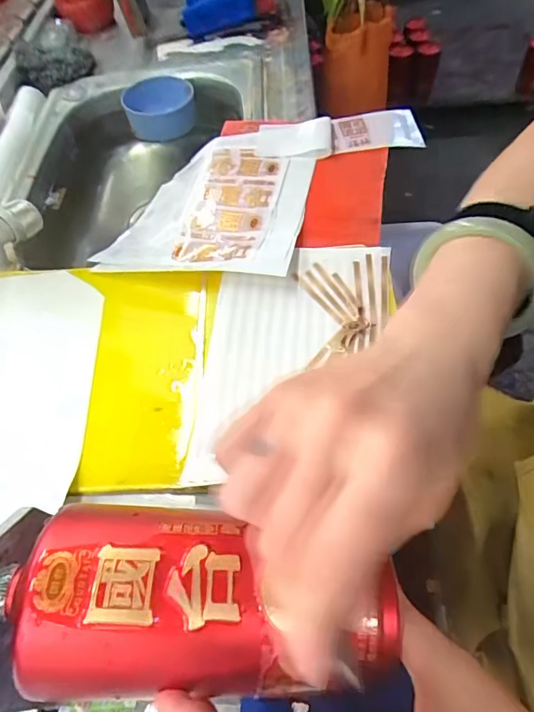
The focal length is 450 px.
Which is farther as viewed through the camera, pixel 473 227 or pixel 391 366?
pixel 473 227

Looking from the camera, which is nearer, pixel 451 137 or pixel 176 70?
pixel 176 70

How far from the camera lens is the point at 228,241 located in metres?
0.481

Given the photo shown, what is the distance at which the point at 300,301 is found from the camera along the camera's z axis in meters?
0.437

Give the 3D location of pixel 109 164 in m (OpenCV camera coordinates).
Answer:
(-0.269, -0.325, 0.769)

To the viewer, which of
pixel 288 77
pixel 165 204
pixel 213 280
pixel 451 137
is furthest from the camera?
pixel 451 137

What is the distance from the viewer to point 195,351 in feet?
1.375

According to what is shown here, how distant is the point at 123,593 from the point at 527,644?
29.2 centimetres

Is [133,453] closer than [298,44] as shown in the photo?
Yes

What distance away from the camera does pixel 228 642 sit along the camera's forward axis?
0.194 meters

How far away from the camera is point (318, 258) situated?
1.525ft

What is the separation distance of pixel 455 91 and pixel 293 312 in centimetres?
217.3

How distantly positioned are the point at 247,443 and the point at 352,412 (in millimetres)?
46

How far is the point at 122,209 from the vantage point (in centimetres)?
70.9

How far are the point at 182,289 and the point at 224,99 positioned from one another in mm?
442

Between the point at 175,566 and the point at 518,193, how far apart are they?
0.304 m

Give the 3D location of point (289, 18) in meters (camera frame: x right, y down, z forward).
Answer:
(0.041, -0.607, 0.812)

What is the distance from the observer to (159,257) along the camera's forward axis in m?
0.487

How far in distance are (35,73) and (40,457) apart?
26.01 inches

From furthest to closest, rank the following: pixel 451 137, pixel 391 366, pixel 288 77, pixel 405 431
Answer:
pixel 451 137 > pixel 288 77 > pixel 391 366 > pixel 405 431

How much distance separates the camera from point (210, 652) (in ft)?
0.636

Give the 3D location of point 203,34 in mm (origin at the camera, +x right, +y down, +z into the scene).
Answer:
(-114, -577, 810)

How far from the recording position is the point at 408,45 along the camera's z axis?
181.3 cm
